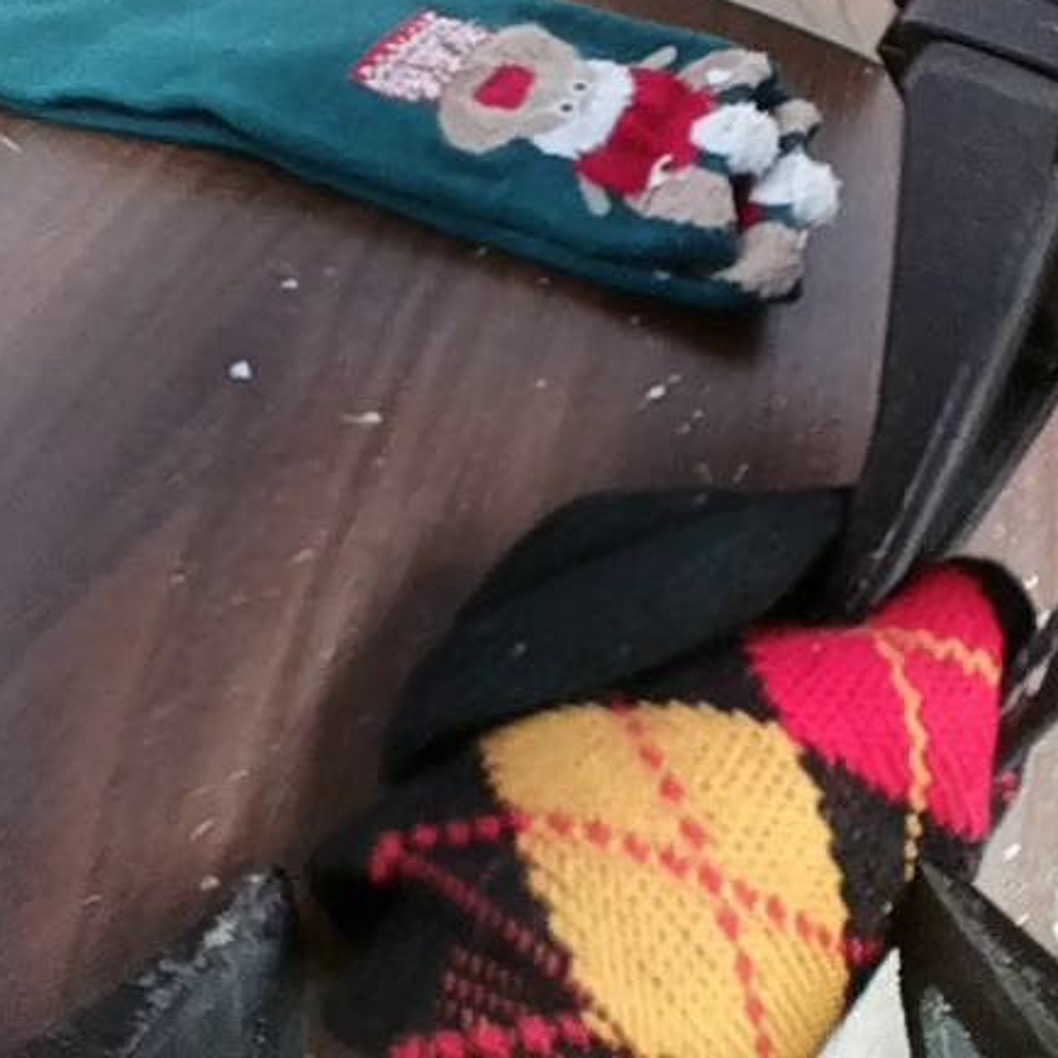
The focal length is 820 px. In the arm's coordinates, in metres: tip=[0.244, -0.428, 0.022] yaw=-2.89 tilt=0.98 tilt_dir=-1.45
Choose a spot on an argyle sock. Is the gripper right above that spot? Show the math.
Argyle sock: pixel (656, 861)
Going straight down, the gripper lands at: (602, 915)
Offset right in the image ≈ -0.001 m
Offset up in the image ≈ 0.004 m
Image right, in the arm's axes = (cos(yaw), sin(yaw)) = (cos(-2.89), sin(-2.89)) = (-0.969, -0.249)
Image up, in the arm's axes = (-sin(yaw), cos(yaw)) = (0.249, -0.969)
Move = offset right · image right + offset up · image up = -0.001 · (-0.969, -0.249) + 0.004 · (0.249, -0.969) = (0.002, -0.004) m
Target = tip + move = (0.244, -0.428) + (0.002, -0.004) = (0.246, -0.432) m
Length of the move = √(0.002² + (-0.004)²) = 0.004 m
Lined up (within 0.02 m)? 0.004 < 0.02, so yes
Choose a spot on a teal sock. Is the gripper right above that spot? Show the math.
Teal sock: pixel (613, 149)
Going straight down, the gripper lands at: (602, 915)
Offset right in the image ≈ 0.002 m
Offset up in the image ≈ 0.145 m
Image right, in the arm's axes = (cos(yaw), sin(yaw)) = (cos(-2.89), sin(-2.89)) = (-0.969, -0.249)
Image up, in the arm's axes = (-sin(yaw), cos(yaw)) = (0.249, -0.969)
Move = offset right · image right + offset up · image up = 0.002 · (-0.969, -0.249) + 0.145 · (0.249, -0.969) = (0.034, -0.141) m
Target = tip + move = (0.244, -0.428) + (0.034, -0.141) = (0.278, -0.569) m
Length of the move = √(0.034² + (-0.141)²) = 0.145 m
Lined up (within 0.02 m)? 0.145 ≥ 0.02, so no
